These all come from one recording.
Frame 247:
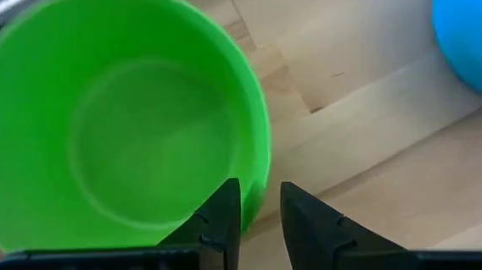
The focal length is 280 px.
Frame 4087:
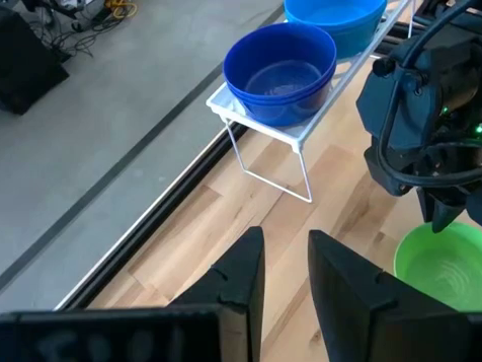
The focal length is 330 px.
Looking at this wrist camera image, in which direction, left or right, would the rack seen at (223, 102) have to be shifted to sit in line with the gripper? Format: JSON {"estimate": "right"}
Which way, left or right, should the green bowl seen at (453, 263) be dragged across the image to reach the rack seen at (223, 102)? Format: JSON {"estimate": "left"}
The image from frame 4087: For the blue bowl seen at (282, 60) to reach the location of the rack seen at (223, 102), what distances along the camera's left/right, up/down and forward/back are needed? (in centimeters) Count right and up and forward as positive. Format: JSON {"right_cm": -7.1, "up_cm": -5.3, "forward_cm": -0.4}
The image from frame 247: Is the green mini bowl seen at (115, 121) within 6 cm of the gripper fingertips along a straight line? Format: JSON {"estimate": false}
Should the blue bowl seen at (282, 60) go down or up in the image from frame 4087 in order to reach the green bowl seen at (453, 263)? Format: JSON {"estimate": "down"}
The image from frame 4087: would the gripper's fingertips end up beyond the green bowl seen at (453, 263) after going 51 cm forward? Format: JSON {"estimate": true}
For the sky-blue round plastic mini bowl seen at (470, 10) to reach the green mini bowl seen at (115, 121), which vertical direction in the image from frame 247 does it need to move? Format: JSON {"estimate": "down"}
